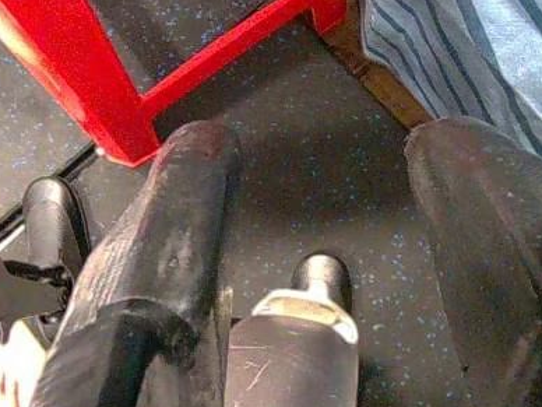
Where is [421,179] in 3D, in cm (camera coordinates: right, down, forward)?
(2.4, -0.4, 9.3)

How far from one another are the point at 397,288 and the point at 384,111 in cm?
20.1

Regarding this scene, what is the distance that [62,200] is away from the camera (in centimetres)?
65.1

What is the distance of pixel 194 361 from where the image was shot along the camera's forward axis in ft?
0.204

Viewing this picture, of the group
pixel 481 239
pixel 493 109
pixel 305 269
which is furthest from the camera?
pixel 305 269

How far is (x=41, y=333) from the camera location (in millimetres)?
751

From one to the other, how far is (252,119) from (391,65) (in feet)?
0.575

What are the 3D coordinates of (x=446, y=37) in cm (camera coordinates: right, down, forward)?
(12.0, -11.4, 38.2)

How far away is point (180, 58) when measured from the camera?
25.83 inches

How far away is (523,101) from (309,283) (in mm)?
327

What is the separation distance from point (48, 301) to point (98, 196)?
0.497 ft

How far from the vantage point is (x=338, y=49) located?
66.5 cm

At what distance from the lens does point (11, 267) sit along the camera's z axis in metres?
0.514

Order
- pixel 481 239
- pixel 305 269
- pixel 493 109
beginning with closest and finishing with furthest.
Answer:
pixel 481 239, pixel 493 109, pixel 305 269

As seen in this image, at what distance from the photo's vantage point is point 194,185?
0.229 ft

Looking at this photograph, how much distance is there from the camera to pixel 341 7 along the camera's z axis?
2.030ft

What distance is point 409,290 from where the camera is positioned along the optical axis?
638 mm

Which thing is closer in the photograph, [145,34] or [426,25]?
[426,25]

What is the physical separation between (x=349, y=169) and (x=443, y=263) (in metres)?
0.569

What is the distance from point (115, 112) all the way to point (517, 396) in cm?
48.9

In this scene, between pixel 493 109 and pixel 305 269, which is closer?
pixel 493 109

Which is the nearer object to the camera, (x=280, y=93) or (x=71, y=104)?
(x=71, y=104)

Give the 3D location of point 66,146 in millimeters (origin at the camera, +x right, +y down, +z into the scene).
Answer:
(-245, -69, 661)
